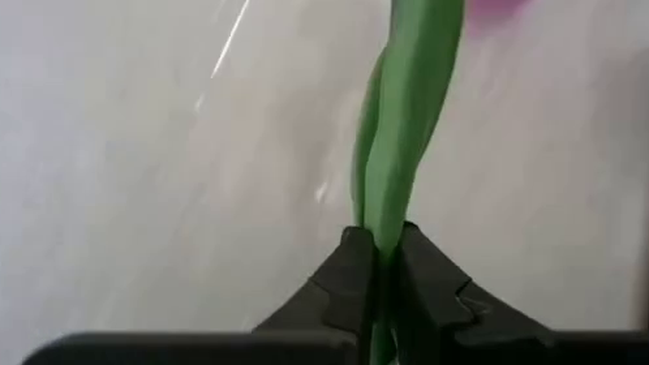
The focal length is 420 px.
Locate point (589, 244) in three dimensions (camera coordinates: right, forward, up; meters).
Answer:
(0.138, 0.215, -0.032)

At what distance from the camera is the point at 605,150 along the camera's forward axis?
0.22 metres

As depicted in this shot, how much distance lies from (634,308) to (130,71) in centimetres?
27.4

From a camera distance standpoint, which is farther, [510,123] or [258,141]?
[510,123]

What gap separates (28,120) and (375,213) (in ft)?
0.52

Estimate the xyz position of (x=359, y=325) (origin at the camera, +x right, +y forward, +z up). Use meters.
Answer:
(0.005, 0.061, -0.020)

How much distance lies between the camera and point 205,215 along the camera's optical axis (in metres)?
0.18

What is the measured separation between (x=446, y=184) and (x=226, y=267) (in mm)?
110

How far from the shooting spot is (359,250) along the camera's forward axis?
89 mm

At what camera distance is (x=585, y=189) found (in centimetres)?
21.9

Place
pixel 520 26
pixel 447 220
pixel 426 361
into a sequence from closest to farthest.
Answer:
1. pixel 426 361
2. pixel 447 220
3. pixel 520 26

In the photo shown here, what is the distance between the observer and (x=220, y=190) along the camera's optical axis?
0.19 m

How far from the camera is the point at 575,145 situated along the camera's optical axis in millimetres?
222

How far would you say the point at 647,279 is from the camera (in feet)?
0.71

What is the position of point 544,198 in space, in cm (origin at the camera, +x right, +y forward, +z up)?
(11.4, 21.4, -0.8)

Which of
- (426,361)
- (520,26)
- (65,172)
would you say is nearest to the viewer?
(426,361)

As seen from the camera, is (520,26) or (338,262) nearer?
(338,262)

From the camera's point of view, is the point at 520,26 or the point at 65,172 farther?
the point at 520,26

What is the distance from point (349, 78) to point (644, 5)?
195 mm

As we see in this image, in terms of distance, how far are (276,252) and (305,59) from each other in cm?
9.2

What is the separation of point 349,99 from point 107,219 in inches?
4.68

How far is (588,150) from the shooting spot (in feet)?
0.73

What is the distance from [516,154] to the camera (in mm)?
214
